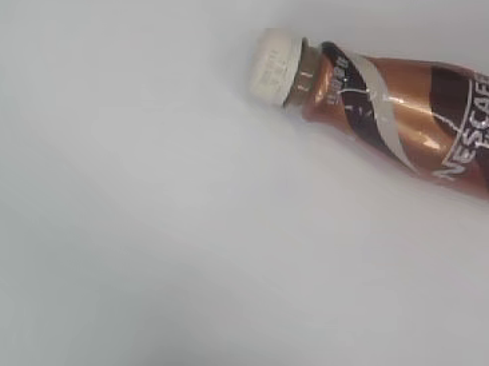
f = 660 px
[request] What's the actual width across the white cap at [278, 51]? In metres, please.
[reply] 0.020 metres
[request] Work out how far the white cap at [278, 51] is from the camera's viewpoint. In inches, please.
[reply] 11.6 inches
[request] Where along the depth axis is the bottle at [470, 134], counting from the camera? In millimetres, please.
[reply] 306 millimetres
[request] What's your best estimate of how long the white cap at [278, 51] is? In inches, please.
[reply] 1.3 inches
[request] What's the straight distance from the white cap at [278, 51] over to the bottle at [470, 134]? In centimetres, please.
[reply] 9.6 centimetres
